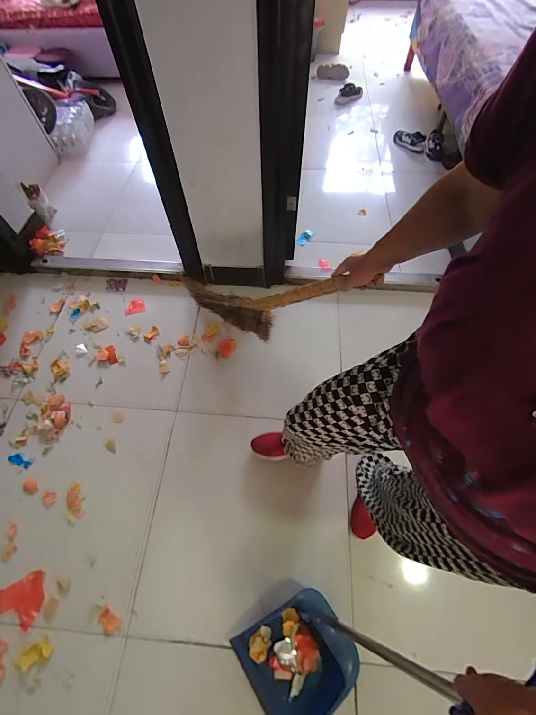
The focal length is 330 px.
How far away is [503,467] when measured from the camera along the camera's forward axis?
23.2cm

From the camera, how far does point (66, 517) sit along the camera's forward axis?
1.131 m

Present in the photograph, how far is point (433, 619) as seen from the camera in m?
0.986

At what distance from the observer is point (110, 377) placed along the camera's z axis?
1.344 metres

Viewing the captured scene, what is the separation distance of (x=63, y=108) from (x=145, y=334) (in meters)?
1.714

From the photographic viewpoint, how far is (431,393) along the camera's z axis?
0.282m

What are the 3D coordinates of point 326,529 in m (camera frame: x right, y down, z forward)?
(0.180, 0.520, 1.120)

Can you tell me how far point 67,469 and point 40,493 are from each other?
3.80 inches

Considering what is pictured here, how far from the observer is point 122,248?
1.664m

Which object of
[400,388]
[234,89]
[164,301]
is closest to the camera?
[400,388]

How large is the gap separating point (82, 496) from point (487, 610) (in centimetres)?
121.3

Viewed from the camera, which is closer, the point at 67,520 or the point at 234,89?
the point at 234,89

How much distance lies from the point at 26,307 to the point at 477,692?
1.836 meters

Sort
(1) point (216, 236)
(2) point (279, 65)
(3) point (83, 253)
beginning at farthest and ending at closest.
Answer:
(3) point (83, 253), (1) point (216, 236), (2) point (279, 65)

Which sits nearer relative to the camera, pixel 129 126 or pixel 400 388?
pixel 400 388

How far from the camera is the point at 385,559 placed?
1.084m

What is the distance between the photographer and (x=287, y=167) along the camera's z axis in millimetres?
1152

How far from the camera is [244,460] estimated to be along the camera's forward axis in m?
1.216

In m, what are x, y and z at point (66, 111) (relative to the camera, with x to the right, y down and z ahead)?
(-1.278, -1.564, 1.889)

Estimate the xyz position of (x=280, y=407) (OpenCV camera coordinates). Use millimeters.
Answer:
(45, 169, 1265)

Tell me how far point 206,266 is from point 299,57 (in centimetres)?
84.7

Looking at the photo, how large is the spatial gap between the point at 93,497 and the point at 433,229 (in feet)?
4.105

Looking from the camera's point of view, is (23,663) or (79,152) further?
(79,152)
